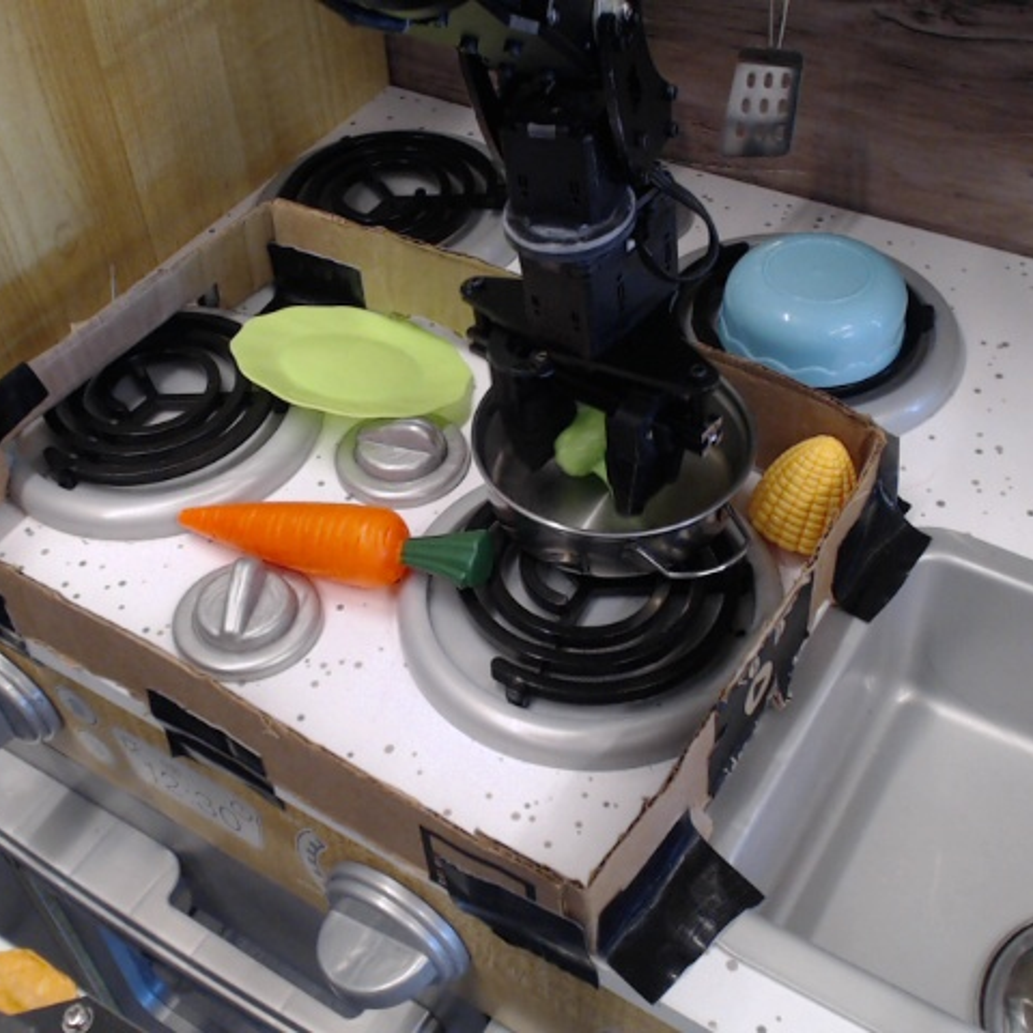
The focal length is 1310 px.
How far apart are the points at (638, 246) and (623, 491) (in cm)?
8.4
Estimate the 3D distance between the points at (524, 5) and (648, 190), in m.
0.10
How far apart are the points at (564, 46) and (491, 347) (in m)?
0.14
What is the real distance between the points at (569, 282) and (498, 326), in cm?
5.7
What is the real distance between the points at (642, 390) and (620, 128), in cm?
9.0
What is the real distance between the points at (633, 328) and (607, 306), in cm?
1.9
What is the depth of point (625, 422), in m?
0.41
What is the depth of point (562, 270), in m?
0.39
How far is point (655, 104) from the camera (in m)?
0.37
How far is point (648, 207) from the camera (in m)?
0.40
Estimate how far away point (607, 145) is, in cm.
36.8
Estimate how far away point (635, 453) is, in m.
0.42
